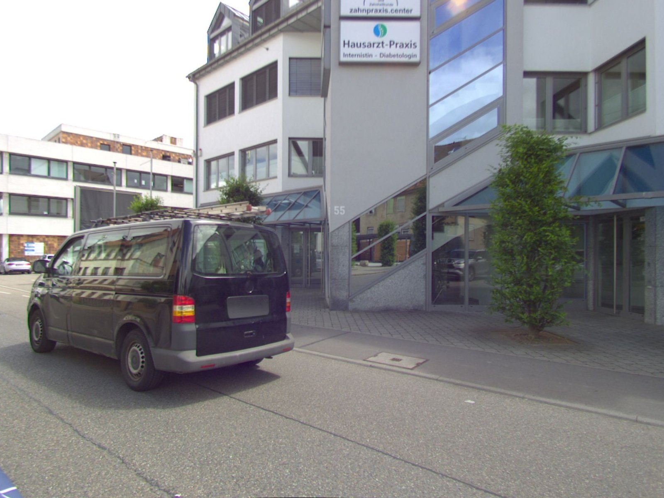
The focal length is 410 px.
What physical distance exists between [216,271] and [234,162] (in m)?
15.9

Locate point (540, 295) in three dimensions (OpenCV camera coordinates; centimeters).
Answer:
(347, 76, 721)

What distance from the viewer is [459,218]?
1082 centimetres

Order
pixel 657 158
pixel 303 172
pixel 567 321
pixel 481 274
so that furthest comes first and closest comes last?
pixel 303 172 → pixel 481 274 → pixel 657 158 → pixel 567 321

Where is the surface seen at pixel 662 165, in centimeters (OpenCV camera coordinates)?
(667, -165, 889)

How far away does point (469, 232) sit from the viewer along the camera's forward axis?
10.5 meters

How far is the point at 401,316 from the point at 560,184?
4.30 m

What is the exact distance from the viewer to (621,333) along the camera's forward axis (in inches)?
311

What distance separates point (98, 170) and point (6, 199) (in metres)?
9.36

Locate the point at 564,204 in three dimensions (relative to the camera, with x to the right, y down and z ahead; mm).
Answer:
(3911, -725, 7312)

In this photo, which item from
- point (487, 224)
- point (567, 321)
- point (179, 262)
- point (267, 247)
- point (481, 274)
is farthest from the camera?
point (481, 274)

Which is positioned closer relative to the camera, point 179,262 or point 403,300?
point 179,262

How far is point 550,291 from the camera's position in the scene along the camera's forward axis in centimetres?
741

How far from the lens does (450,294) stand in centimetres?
1502

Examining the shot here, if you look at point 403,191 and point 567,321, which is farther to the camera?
point 403,191

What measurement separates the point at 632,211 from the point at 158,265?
33.6 feet

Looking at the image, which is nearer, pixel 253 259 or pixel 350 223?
pixel 253 259

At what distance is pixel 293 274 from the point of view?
475cm

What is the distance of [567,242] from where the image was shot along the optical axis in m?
7.22

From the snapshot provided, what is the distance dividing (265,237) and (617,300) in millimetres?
11136

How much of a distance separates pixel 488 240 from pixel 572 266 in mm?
4867

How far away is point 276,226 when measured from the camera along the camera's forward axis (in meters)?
4.74

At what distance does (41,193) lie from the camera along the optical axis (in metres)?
37.2
